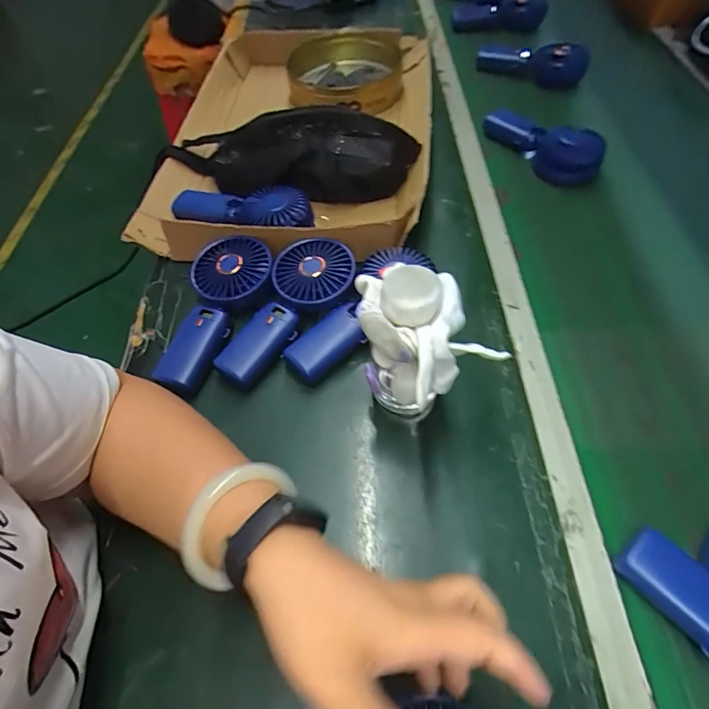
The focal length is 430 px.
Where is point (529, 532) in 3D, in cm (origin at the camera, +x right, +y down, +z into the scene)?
(13.9, 14.1, 34.5)

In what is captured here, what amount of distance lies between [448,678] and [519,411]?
0.226 m

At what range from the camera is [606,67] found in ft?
2.559

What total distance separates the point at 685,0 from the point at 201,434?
1.219 m

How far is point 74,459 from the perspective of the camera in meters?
0.287

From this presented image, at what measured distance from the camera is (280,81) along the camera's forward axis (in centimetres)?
67.5

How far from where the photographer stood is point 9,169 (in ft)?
5.538

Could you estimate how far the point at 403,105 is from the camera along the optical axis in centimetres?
64.3

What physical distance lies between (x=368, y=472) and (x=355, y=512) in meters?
0.037

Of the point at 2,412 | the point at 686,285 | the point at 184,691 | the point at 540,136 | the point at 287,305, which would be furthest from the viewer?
the point at 540,136

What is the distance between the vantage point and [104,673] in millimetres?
305

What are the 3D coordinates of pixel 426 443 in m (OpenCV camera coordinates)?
(0.067, 0.083, 0.405)

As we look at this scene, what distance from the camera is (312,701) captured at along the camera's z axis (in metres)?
0.193

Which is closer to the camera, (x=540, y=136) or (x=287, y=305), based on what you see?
(x=287, y=305)

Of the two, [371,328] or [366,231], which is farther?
[366,231]

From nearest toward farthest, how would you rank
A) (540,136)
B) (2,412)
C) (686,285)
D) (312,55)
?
(2,412) < (686,285) < (540,136) < (312,55)

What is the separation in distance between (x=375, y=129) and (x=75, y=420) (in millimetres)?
446

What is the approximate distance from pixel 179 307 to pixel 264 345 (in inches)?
5.42

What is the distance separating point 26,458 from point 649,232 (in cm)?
66.7

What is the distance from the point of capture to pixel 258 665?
1.014 feet

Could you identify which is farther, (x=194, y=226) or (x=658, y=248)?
(x=658, y=248)

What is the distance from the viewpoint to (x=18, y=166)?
1.691m

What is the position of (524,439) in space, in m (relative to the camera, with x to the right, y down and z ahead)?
(0.151, 0.076, 0.386)
